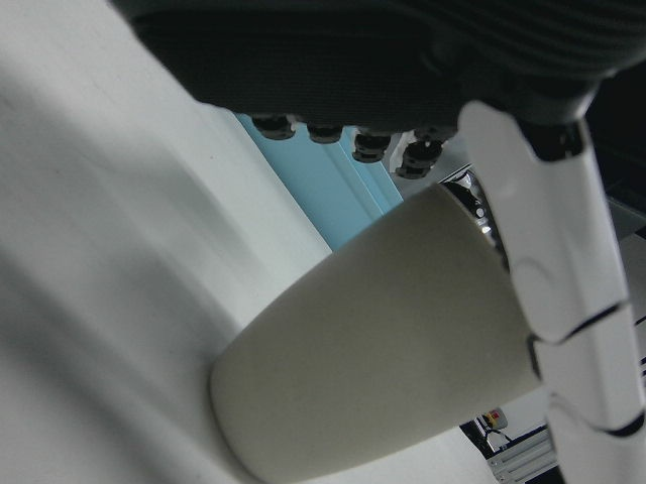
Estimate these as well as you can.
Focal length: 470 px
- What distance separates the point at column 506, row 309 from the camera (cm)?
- 12.7 cm
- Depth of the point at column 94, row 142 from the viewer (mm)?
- 197 mm
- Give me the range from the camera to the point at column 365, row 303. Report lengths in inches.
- 5.3 in
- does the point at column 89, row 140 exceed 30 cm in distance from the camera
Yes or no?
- no
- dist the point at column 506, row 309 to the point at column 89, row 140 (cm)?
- 17.3 cm
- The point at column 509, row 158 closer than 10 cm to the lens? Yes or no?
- yes
